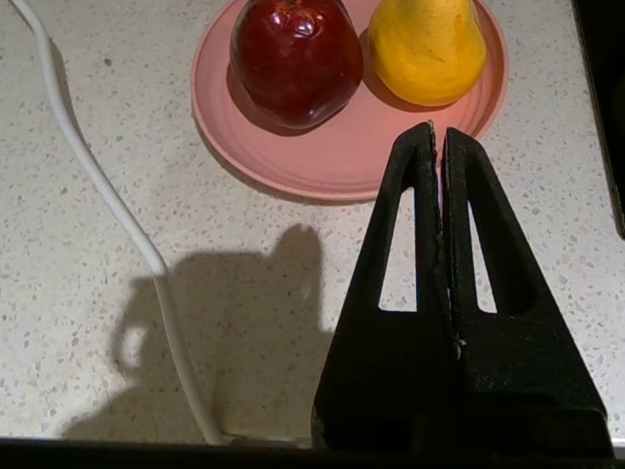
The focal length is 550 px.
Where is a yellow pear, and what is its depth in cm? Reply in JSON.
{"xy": [427, 41], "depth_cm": 31.5}
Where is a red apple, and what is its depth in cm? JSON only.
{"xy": [295, 47], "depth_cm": 28.2}
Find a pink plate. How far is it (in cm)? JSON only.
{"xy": [321, 164], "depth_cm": 33.1}
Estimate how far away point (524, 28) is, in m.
0.375
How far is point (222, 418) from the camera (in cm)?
26.5
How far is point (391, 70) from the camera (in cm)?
33.1
